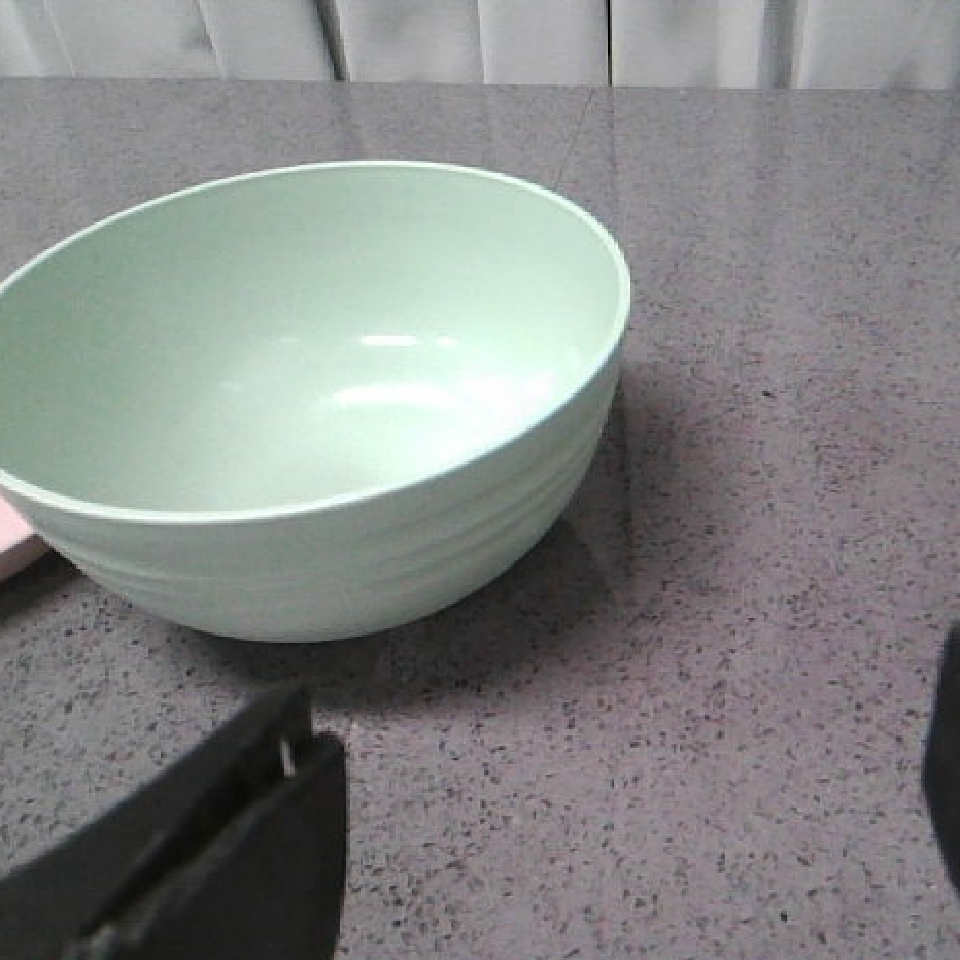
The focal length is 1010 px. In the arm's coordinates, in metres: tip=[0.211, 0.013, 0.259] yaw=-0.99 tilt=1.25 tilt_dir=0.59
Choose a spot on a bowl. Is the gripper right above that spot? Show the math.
Bowl: pixel (295, 402)
Spot straight below the gripper: below the image
Error right in the image ≈ -0.131 m
Error up in the image ≈ 0.251 m
Image right, in the arm's axes = (cos(yaw), sin(yaw)) = (cos(-0.99), sin(-0.99)) = (0.549, -0.836)
Image up, in the arm's axes = (-sin(yaw), cos(yaw)) = (0.836, 0.549)
Move = error right * image right + error up * image up = -0.131 * (0.549, -0.836) + 0.251 * (0.836, 0.549) = (0.138, 0.247) m
New position = tip + move = (0.211, 0.013) + (0.138, 0.247) = (0.349, 0.260) m
Distance to move = sqrt(0.138^2 + 0.247^2) = 0.283 m
Lined up (within 0.02 m)? 0.283 >= 0.02, so no
